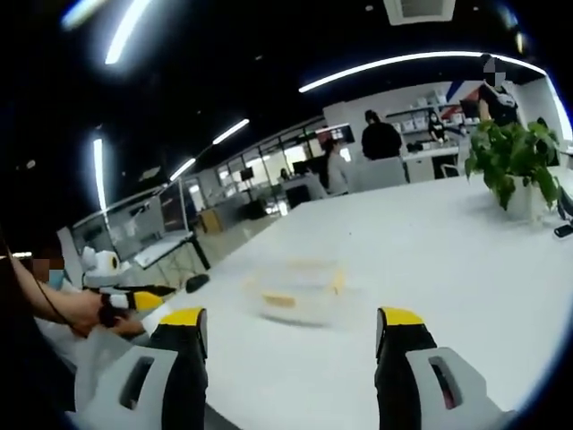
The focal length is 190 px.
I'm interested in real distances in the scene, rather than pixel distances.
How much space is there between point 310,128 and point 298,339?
6.45 m

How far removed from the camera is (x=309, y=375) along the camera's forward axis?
0.657 ft

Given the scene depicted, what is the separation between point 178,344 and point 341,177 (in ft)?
8.03

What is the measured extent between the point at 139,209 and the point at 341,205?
5.92m

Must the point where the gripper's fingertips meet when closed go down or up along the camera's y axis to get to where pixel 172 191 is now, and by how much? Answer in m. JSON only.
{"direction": "up", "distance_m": 0.192}

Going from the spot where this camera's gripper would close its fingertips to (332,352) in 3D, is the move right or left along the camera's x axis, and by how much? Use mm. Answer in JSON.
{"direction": "right", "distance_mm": 53}

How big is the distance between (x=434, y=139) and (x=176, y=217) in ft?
15.59

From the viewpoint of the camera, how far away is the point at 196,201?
539.9 centimetres

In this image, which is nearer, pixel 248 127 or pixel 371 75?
pixel 371 75

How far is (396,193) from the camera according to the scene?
0.87 metres

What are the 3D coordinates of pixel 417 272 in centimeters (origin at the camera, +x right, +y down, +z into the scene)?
(26.2, 10.6, 31.4)

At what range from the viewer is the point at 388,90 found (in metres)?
4.04

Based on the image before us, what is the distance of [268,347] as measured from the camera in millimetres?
273

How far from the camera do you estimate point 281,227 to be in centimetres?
93.8

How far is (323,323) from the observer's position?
29.4 cm

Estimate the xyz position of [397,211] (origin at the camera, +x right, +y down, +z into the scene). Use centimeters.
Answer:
(41.1, -3.5, 63.7)

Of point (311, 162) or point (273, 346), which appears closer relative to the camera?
point (273, 346)

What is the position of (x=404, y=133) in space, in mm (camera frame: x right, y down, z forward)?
(3196, -2455, 4180)

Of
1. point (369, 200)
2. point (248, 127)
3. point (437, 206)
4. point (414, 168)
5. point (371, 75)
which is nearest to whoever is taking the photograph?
point (437, 206)

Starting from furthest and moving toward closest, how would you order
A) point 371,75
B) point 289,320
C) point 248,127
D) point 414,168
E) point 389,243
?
1. point 248,127
2. point 371,75
3. point 414,168
4. point 389,243
5. point 289,320

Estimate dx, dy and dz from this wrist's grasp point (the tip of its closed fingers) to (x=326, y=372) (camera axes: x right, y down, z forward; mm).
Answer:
(40, 154, 71)

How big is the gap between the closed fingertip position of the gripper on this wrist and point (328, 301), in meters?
0.25

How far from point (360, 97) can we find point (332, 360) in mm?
6241

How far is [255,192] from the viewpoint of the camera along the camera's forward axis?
584.0 cm

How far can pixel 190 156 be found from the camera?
201.06 inches

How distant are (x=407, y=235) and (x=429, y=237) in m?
0.07

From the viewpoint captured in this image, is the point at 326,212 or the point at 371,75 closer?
the point at 326,212
